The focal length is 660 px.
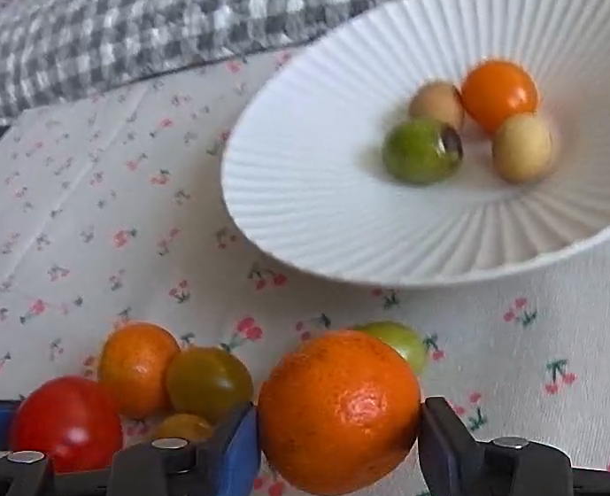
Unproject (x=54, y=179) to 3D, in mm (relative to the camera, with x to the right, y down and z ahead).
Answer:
(-184, -50, 458)

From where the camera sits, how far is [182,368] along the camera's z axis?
23.4cm

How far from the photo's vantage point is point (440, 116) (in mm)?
279

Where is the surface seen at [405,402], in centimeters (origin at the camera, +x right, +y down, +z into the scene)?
(2.0, 3.1, 12.9)

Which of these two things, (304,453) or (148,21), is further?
(148,21)

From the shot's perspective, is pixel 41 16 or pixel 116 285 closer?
pixel 116 285

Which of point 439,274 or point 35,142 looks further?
point 35,142

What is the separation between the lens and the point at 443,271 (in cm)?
19.4

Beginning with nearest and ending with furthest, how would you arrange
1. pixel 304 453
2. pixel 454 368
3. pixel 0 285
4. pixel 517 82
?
1. pixel 304 453
2. pixel 454 368
3. pixel 517 82
4. pixel 0 285

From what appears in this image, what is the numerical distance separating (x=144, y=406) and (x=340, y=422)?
134mm

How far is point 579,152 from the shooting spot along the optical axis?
0.805 ft

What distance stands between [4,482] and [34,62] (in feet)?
1.891

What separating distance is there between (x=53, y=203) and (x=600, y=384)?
368 mm

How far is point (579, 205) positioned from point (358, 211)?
0.090 m

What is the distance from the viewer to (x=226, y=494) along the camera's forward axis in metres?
0.095

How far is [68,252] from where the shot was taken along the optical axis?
1.235 ft

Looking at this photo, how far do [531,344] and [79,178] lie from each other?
341 mm

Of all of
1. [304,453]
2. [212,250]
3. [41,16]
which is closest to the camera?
[304,453]

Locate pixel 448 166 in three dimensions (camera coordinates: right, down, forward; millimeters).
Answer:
(58, -34, 264)

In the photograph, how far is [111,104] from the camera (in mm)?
511

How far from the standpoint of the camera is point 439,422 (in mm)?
118

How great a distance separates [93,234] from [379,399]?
0.291 metres

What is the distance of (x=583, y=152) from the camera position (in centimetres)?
24.2
